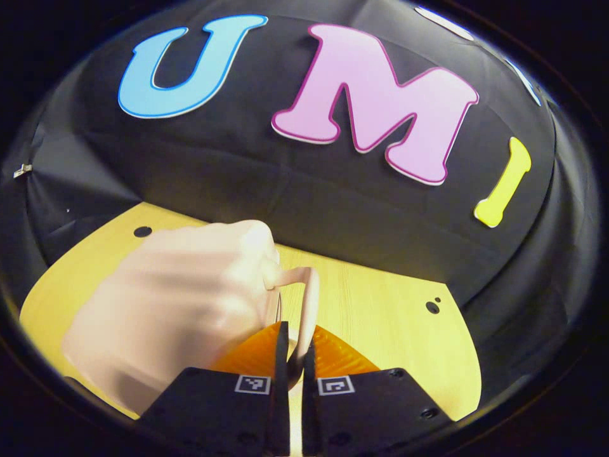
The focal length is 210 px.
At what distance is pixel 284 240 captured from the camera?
503 millimetres

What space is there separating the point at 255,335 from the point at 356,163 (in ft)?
1.11

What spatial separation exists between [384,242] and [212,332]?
1.445 ft

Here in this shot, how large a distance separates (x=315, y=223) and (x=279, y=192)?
0.367 ft

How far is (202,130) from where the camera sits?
1.032 feet

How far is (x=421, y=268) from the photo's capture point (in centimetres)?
52.2

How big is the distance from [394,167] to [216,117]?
1.129 ft

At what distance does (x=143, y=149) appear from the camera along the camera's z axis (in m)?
0.34

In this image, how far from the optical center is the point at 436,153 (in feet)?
1.01

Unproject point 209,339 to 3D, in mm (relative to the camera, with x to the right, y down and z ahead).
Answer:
(-67, 89, 114)

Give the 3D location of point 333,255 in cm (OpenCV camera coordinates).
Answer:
(7.4, 7.9, 52.3)

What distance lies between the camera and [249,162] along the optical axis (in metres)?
0.36

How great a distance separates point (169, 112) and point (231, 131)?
15.3cm

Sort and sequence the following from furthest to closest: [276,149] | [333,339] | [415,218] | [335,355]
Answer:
[415,218], [276,149], [333,339], [335,355]

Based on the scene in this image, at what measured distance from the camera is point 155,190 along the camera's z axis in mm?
442

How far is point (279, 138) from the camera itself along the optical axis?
12.77 inches

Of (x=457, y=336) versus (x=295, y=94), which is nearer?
(x=295, y=94)

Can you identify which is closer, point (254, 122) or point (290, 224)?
point (254, 122)

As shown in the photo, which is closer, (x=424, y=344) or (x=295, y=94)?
(x=295, y=94)

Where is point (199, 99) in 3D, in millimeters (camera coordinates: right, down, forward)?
(-188, -267, 262)

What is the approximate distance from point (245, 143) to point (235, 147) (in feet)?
0.08

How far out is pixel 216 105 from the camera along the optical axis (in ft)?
0.91

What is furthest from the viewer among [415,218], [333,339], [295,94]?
[415,218]
